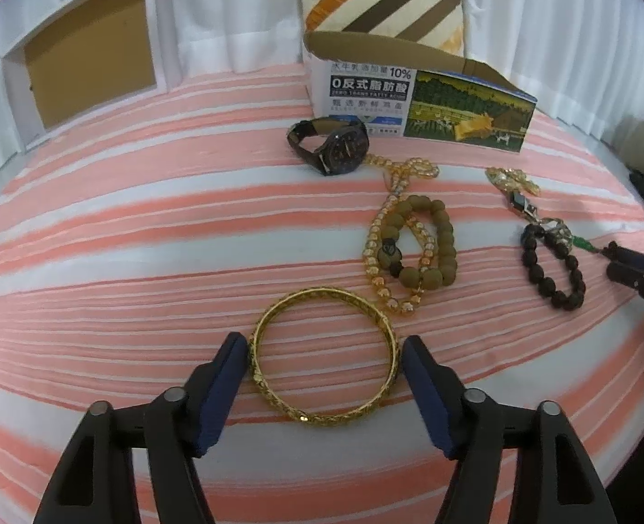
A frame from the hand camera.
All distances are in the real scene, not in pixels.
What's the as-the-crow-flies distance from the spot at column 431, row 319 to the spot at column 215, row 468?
12.2 cm.
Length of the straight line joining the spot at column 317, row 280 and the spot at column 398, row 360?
5.8 cm.
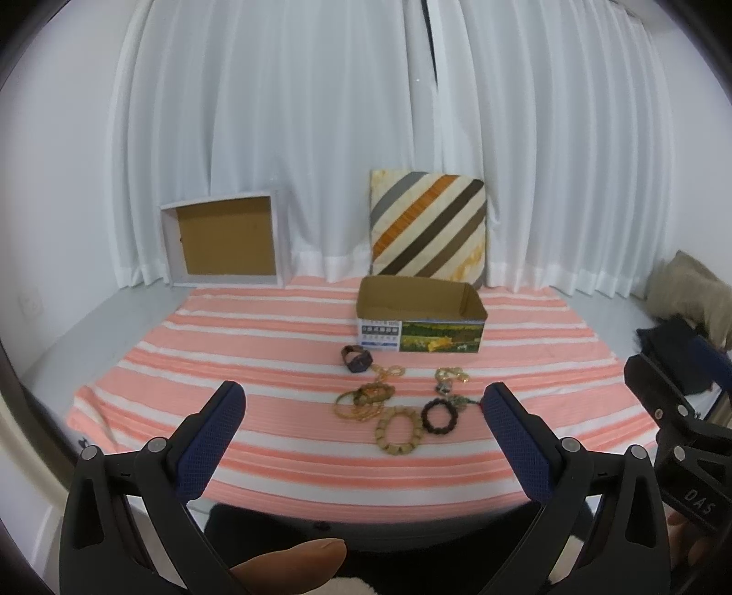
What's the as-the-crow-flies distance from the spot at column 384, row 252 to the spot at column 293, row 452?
65.1 cm.
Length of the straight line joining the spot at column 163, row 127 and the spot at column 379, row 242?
89.7 cm.
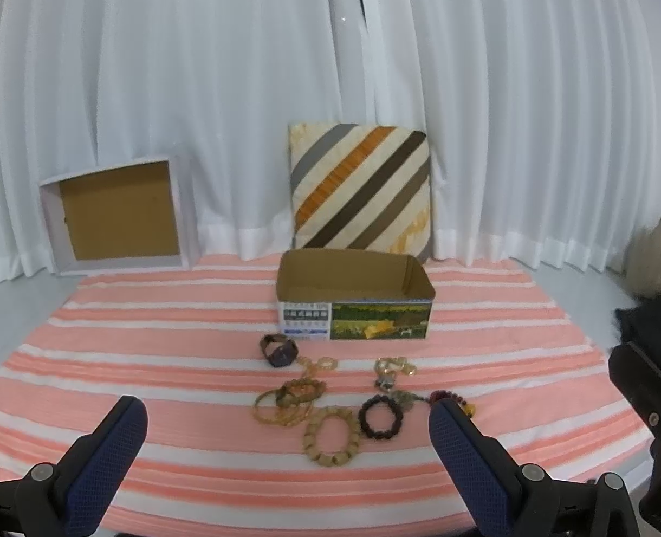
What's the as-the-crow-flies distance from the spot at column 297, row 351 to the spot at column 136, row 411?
44.7 cm.
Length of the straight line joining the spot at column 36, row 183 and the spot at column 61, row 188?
9.3 cm.
